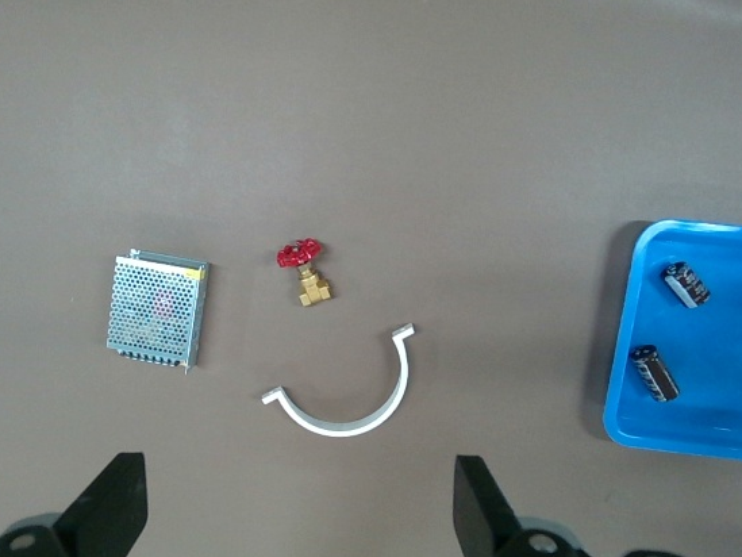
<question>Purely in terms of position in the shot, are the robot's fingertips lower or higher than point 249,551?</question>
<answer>Higher.</answer>
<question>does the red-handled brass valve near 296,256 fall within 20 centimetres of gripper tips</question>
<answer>No.</answer>
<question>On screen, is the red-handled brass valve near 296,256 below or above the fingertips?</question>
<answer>Above.</answer>
